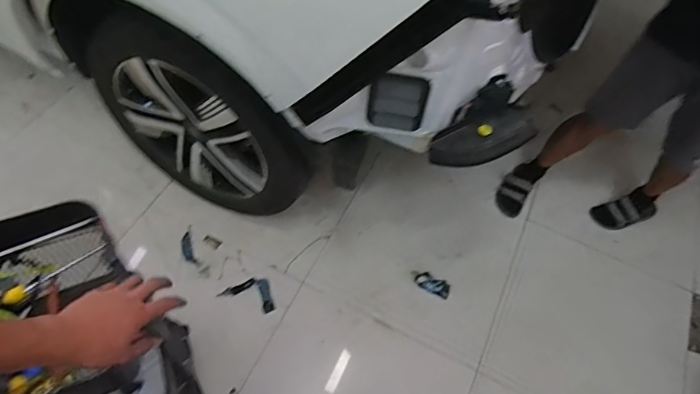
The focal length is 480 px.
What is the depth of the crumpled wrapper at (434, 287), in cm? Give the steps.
Opposite edges: (414, 275), (449, 292)
Actual size ≈ 13.3 cm
Size in the image = √((449 − 414)² + (292 − 275)²) = 39 px
Depth = focal length × actual size / size in the image = 480 × 13.3 / 39 = 163.7 cm
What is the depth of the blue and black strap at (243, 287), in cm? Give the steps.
Opposite edges: (223, 291), (275, 309)
Actual size ≈ 17.8 cm
Size in the image = √((275 − 223)² + (309 − 291)²) = 55 px
Depth = focal length × actual size / size in the image = 480 × 17.8 / 55 = 155.3 cm
